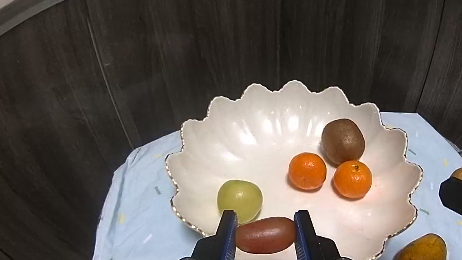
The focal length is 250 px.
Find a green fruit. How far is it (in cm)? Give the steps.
Position in the image: (239, 195)
Endpoints: (220, 187), (258, 211)
Apparent span = sqrt((258 - 220)^2 + (211 - 187)^2) = 45 px
True span: about 4.6 cm
Depth = focal length * true span / apparent span = 250 * 4.6 / 45 = 25.6 cm
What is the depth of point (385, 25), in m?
0.41
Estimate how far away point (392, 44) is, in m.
0.42
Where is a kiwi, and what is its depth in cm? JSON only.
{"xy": [344, 142], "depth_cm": 30.2}
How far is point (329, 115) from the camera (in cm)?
36.1
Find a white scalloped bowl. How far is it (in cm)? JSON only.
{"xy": [251, 136], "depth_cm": 35.9}
